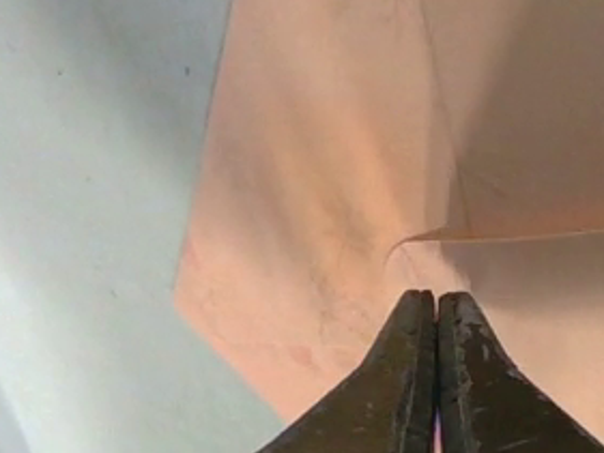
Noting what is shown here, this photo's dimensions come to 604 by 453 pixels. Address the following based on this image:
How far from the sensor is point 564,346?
13.4 cm

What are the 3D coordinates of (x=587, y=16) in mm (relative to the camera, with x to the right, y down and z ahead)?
(36, -26, 111)

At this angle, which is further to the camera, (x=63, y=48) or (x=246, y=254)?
(x=63, y=48)

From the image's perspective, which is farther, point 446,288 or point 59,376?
point 59,376

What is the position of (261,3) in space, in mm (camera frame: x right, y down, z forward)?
(-6, -38, 159)

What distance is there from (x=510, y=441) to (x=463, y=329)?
3.6 cm

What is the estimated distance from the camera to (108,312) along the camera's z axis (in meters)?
0.285

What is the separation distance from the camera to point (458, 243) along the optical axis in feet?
0.458

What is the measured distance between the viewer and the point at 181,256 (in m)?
0.228

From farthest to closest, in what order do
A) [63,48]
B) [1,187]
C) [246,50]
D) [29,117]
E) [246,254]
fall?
[1,187] → [29,117] → [63,48] → [246,254] → [246,50]

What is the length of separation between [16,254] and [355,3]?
0.681 ft

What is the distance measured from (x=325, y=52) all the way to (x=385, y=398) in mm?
71

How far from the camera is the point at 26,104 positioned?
253mm

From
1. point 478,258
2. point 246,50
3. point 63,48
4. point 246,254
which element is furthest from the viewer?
point 63,48

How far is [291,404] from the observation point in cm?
22.2

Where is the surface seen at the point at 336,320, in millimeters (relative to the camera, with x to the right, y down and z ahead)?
(7, 18, 179)

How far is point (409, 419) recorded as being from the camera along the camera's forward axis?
0.092 meters

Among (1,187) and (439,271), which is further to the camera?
(1,187)

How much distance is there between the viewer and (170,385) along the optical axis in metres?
0.277

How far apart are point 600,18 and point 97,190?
16.4 cm

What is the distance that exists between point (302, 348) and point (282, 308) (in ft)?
0.035

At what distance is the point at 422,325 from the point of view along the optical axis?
0.406 ft

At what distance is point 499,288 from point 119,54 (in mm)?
107
